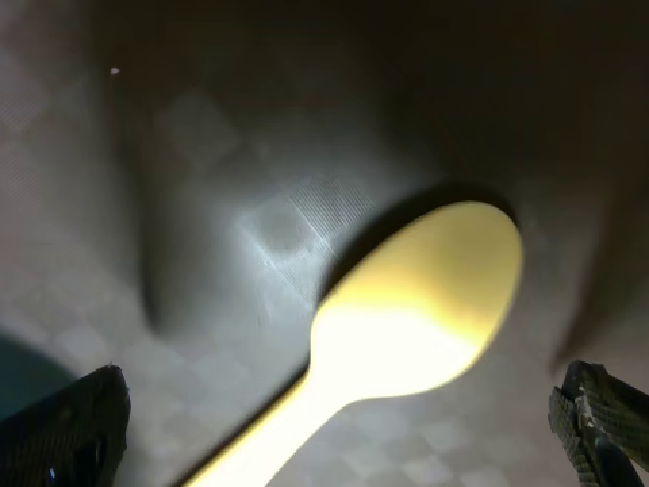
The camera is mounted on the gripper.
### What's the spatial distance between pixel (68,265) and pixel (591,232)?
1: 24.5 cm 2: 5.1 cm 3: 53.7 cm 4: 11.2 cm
4

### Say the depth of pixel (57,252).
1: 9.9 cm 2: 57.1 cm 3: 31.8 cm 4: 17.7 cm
1

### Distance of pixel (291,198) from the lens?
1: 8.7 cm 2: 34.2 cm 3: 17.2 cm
1

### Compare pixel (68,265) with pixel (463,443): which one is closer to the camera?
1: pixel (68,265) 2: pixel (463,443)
1

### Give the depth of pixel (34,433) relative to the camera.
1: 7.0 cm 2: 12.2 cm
1

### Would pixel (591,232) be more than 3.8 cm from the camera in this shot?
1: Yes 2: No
1

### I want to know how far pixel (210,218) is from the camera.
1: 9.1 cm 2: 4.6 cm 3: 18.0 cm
1

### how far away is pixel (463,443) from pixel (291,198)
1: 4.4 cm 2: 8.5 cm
2

